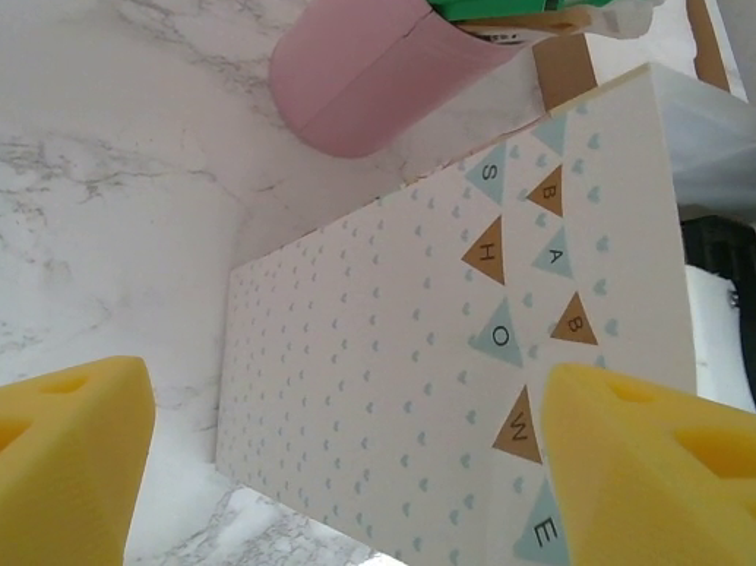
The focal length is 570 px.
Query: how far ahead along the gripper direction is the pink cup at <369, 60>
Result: about 23.4 cm
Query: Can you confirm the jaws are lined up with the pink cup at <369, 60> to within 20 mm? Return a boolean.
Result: true
